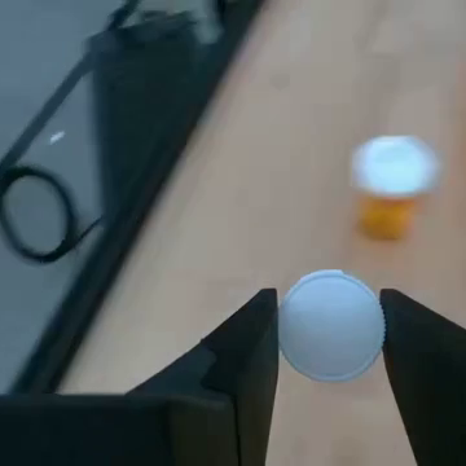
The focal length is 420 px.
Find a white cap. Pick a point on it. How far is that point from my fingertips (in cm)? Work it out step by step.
Where the fingertips would meet: at (332, 310), depth ≈ 11.0 cm
White cap: at (332, 319), depth ≈ 9.6 cm
Ahead = object depth − fingertip depth = 9.6 − 11.0 = -1.4 cm
Right of the fingertips ≈ -0.1 cm
Down from the fingertips ≈ 0.0 cm
Straight-line distance = √(ahead² + right² + down²) = √((-1.4)² + (-0.1)² + 0.0²) = 1.4 cm
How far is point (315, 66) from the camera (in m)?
0.39
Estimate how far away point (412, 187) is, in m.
0.24
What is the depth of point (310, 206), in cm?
31.9
